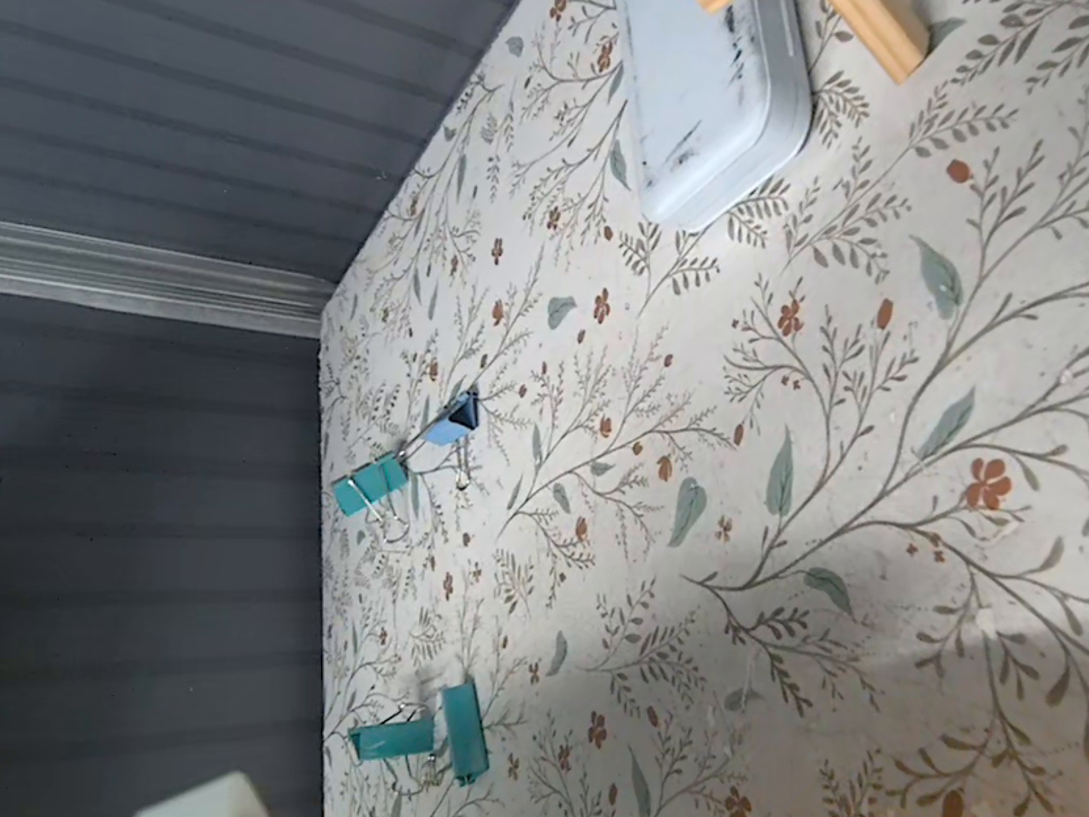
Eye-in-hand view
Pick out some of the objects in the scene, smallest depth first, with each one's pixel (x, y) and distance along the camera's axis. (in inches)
teal binder clip: [460, 703]; 21.8 in
teal binder clip: [416, 736]; 23.0 in
teal binder clip: [374, 481]; 26.7 in

